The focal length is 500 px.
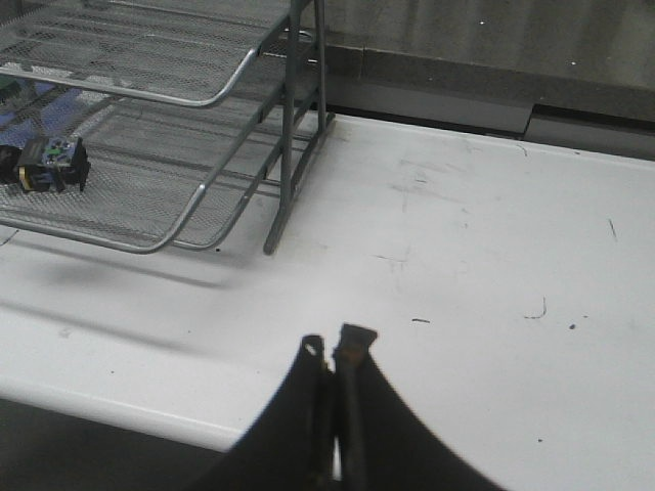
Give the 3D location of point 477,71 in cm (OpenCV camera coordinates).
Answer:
(18.5, -19.7, 61.4)

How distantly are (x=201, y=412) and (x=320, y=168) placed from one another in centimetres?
32.8

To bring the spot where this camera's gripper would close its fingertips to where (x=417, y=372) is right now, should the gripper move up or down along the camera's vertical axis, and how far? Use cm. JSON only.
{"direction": "down", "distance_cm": 7.5}

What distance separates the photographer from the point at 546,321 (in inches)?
17.18

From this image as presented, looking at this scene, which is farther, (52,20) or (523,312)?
(52,20)

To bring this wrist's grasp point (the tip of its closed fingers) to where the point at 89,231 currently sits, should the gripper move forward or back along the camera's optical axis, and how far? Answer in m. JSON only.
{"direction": "forward", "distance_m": 0.241}

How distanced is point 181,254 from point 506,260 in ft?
1.022

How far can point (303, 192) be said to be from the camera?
56.0cm

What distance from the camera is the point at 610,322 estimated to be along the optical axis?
1.442ft

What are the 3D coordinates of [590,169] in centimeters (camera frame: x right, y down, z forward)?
(32.8, -8.0, 62.7)

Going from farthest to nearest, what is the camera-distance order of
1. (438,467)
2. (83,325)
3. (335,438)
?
(83,325), (335,438), (438,467)

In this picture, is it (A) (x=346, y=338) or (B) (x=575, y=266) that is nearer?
(A) (x=346, y=338)

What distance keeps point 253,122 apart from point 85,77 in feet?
0.436

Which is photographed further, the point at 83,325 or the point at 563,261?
the point at 563,261

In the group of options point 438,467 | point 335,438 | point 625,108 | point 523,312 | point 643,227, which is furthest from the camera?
point 625,108

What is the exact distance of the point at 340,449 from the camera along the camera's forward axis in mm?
94

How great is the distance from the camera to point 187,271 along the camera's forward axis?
1.494ft

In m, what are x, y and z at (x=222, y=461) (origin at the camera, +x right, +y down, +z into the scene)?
(-0.014, 0.030, 0.068)

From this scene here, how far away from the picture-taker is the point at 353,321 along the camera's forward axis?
0.424 metres

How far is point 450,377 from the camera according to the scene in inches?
15.27

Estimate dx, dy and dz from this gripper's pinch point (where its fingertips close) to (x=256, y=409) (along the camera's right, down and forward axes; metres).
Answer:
(-0.051, 0.093, 0.242)

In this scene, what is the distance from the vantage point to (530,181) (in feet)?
1.970

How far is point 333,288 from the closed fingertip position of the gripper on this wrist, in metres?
0.335

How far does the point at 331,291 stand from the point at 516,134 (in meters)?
0.376

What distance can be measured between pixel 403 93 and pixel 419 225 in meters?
0.221

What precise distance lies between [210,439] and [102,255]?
0.695 ft

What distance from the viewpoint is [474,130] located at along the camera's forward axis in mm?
676
